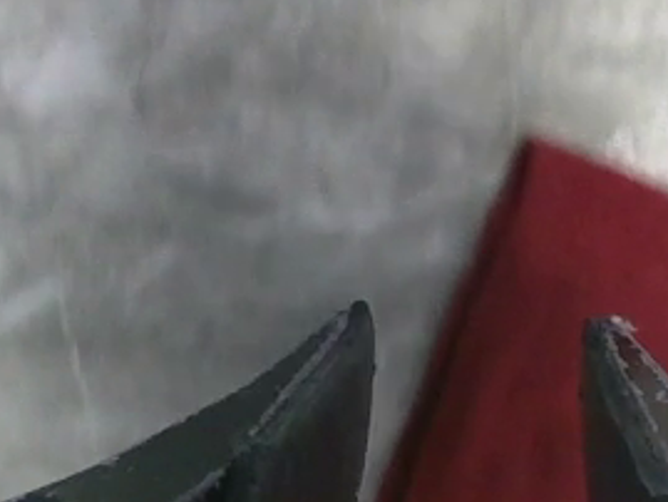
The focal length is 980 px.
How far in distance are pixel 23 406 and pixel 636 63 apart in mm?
106

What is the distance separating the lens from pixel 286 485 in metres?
0.098

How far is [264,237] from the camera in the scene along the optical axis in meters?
0.148

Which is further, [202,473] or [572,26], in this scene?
[572,26]

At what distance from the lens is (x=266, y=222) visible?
5.79 inches

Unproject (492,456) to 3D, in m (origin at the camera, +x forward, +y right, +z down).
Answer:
(0.170, 0.028, 0.036)

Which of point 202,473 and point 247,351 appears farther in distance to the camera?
point 247,351

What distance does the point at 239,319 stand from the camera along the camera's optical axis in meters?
0.151

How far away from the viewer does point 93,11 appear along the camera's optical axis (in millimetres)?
133

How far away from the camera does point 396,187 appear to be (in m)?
0.150

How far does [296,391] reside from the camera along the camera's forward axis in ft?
0.362

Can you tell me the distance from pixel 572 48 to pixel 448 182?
0.029m

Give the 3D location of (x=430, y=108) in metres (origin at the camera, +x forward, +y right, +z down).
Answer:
(0.147, 0.015, -0.022)

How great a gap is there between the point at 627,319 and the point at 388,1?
0.233 feet

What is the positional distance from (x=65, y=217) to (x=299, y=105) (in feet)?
0.115

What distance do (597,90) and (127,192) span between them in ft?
0.241

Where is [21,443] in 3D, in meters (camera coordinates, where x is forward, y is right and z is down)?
(0.149, -0.044, 0.027)

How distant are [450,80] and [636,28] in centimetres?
3.3

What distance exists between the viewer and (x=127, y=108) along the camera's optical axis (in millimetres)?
137

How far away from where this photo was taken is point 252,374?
15.4cm
